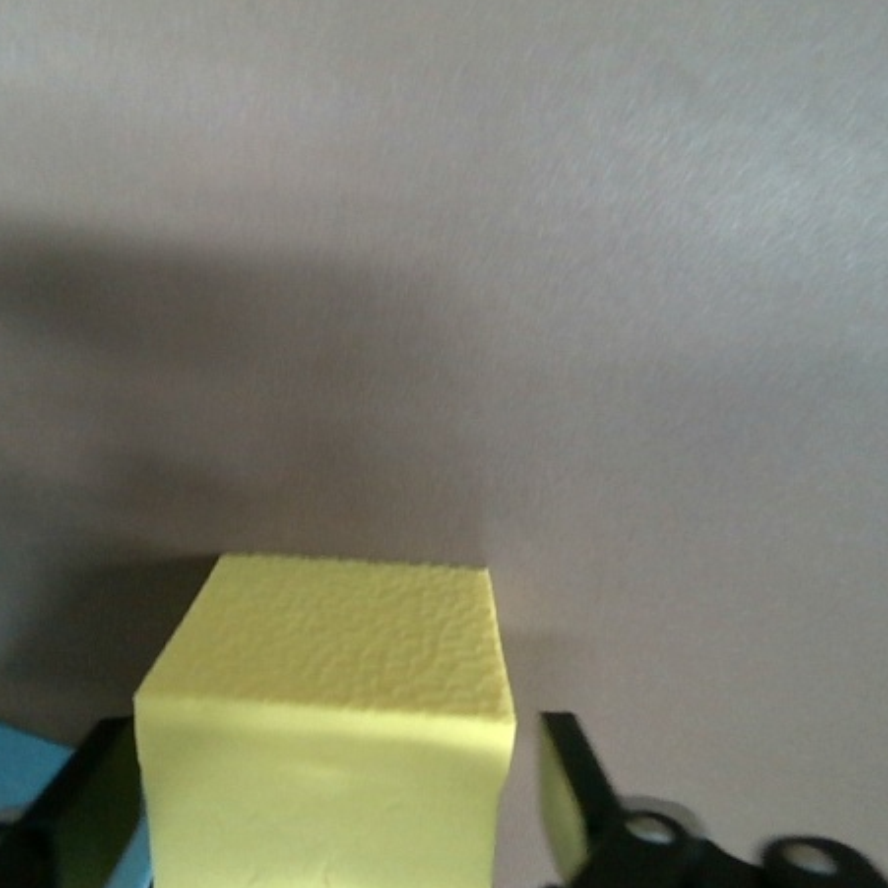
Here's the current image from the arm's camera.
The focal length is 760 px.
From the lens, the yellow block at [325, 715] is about 4.6 inches away.
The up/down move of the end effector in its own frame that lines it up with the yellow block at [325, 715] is 1.0 inches up.
